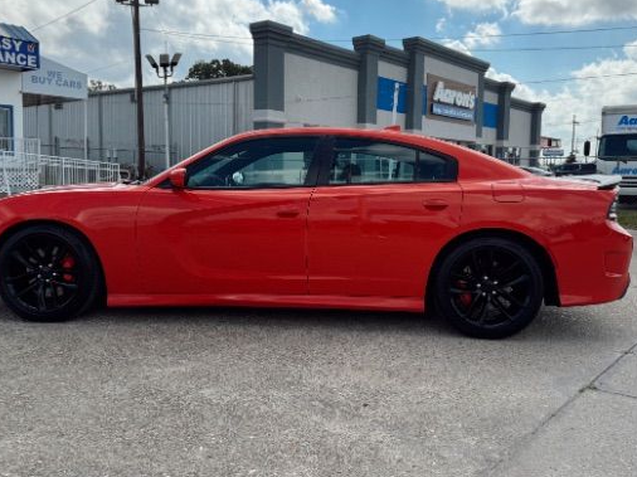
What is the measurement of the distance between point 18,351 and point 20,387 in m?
0.65

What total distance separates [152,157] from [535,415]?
107 feet

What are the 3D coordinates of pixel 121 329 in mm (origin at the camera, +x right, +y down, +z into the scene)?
(-1409, 646, 4375)

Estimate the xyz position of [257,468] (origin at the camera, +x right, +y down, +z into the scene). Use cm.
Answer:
(-25, 94, 252)

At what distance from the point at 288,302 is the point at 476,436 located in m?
1.86

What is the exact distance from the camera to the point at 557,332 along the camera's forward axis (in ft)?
15.1

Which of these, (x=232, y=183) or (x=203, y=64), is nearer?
(x=232, y=183)

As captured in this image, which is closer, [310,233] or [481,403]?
[481,403]

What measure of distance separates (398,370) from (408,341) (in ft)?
1.93

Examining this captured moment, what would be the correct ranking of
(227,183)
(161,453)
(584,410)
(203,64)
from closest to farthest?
(161,453) < (584,410) < (227,183) < (203,64)

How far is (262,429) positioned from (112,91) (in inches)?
1453

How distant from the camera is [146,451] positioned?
2646 millimetres

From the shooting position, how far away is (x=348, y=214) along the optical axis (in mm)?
4262

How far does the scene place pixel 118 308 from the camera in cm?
491

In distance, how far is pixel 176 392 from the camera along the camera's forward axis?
327 centimetres

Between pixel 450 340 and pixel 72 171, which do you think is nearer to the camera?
pixel 450 340

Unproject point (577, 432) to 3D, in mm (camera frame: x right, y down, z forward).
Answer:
(1213, 908, 2922)

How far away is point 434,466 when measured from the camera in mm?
2585

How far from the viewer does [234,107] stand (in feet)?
95.5

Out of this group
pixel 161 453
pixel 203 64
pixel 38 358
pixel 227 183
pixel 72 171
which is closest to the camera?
pixel 161 453

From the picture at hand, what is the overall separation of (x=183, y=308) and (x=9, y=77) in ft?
59.9

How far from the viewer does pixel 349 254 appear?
169 inches

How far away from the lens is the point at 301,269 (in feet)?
14.2
